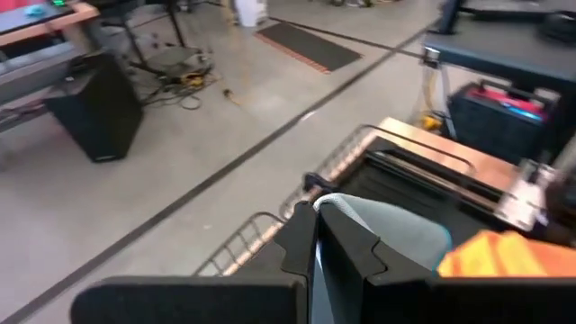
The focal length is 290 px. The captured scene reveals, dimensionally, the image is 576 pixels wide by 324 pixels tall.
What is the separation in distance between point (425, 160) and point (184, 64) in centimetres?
297.4

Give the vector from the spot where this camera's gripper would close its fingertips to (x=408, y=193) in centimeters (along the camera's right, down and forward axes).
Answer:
(23.9, 4.3, 50.8)

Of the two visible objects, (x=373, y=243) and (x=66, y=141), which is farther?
(x=66, y=141)

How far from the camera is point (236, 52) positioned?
3.247m

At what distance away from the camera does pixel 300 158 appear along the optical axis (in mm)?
1957

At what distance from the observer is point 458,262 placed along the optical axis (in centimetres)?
47.8

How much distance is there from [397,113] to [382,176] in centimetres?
167.0

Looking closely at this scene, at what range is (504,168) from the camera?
2.047 ft

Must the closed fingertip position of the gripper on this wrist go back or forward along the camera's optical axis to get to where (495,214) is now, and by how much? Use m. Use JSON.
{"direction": "forward", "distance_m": 0.429}

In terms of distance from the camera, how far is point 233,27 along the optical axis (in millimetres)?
3766

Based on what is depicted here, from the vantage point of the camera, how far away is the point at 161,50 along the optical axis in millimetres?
3196

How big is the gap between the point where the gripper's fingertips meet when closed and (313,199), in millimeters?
516

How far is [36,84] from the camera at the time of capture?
204.1 centimetres

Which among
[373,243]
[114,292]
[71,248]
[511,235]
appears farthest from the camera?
[71,248]

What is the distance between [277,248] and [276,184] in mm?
1754

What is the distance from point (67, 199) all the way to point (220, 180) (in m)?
1.060

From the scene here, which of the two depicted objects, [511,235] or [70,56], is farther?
[70,56]

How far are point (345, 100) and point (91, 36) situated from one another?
2077 mm

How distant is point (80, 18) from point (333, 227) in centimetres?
269.0

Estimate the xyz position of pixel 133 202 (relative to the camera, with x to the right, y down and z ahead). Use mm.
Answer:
(-1006, 244, 1859)

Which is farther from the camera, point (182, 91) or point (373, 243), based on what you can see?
point (182, 91)

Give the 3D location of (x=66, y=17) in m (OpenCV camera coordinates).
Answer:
(-1.562, -1.025, 2.008)

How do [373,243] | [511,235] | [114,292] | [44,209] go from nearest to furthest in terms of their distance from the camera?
1. [114,292]
2. [373,243]
3. [511,235]
4. [44,209]

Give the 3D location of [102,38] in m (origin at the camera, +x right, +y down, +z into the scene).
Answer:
(-1.466, -0.985, 2.244)

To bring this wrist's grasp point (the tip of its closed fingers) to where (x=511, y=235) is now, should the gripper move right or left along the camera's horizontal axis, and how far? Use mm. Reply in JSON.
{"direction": "right", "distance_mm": 355}

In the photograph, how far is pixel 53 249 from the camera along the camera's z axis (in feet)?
5.522

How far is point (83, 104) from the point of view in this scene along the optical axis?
5.904 ft
